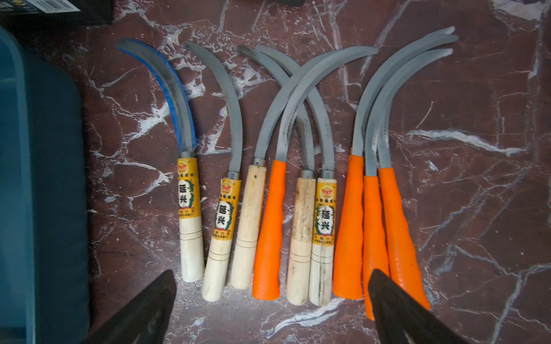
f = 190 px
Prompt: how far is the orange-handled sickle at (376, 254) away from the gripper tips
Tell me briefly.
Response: 16.3 cm in a straight line.

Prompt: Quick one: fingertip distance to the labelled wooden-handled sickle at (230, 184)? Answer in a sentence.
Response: I'd put it at 13.3 cm.

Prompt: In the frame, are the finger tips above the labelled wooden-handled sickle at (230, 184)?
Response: No.

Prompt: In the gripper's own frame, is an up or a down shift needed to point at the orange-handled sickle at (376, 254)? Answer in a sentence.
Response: In the gripper frame, pointing straight at the orange-handled sickle at (376, 254) requires the gripper to move down.

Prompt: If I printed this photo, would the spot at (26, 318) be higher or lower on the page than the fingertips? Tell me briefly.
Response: The spot at (26, 318) is lower in the photo.

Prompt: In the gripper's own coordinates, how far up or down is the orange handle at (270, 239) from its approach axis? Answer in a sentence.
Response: The up/down offset of the orange handle at (270, 239) from the tool axis, in gripper coordinates, is 7.4 cm down.

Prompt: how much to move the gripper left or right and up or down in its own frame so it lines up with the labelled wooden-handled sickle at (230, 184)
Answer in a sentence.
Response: Shift 4.7 cm to the left and 2.2 cm down.

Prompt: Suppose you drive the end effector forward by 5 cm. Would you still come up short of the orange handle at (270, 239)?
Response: yes

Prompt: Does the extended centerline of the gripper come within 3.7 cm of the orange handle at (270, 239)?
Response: no

